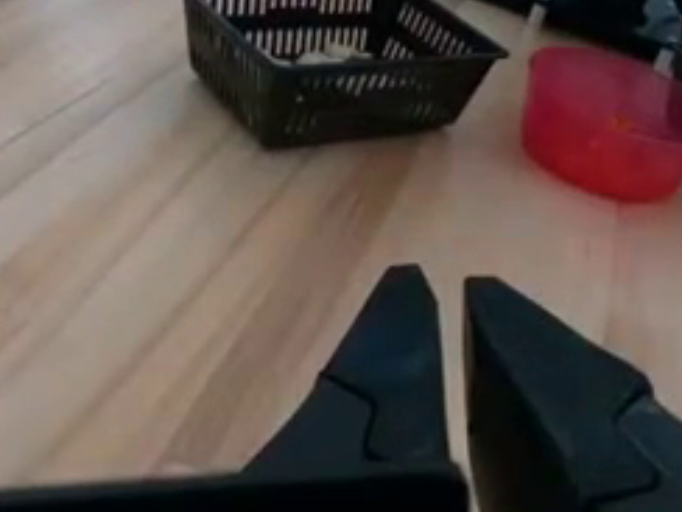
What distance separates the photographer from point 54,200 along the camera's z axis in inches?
15.13

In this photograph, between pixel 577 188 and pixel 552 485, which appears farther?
pixel 577 188

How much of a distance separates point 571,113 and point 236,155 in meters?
0.184

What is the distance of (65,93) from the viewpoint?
0.452 meters

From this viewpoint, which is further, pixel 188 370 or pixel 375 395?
pixel 188 370

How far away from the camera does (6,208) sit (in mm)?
373

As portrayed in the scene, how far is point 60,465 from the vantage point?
0.284m

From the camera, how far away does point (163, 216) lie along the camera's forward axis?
39.2cm

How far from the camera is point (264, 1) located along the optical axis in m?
0.508

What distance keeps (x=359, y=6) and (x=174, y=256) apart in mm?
245

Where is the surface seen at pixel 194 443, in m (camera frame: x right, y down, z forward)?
(-0.046, 0.059, 0.301)

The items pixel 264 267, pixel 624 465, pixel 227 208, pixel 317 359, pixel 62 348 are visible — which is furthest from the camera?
pixel 227 208

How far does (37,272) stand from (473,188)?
0.224m

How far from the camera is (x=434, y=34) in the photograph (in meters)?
0.531

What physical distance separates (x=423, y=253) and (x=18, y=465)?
0.197 meters

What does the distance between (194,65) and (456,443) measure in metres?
0.269

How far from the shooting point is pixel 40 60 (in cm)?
47.4

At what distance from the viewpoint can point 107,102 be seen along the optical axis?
1.497ft

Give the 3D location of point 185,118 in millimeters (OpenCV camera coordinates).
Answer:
(-78, -70, 461)

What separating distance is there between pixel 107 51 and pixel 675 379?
336 millimetres

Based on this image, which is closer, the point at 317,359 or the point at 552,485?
the point at 552,485

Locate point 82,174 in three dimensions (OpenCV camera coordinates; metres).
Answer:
(-0.111, -0.036, 0.401)

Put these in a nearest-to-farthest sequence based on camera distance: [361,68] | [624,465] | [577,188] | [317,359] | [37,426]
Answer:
[624,465], [37,426], [317,359], [361,68], [577,188]
